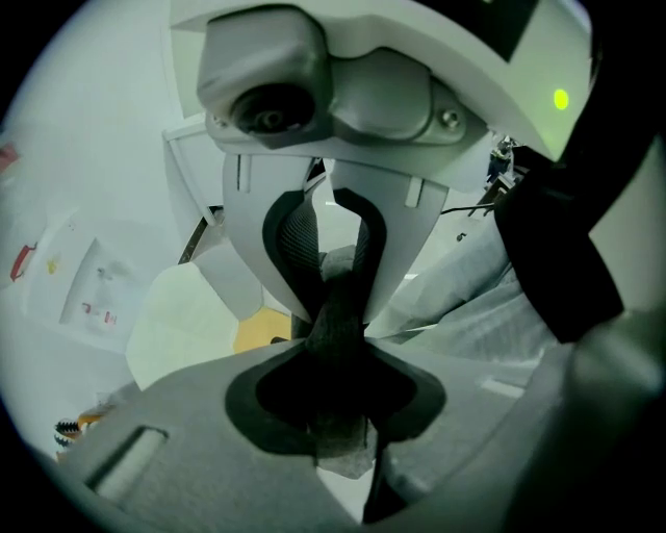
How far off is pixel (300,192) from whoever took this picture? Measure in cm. 6.7 centimeters
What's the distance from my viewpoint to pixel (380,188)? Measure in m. 0.063 meters
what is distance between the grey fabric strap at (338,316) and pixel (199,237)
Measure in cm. 150.5 centimeters
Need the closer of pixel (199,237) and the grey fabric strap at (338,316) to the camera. the grey fabric strap at (338,316)
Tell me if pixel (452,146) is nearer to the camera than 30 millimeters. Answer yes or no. no
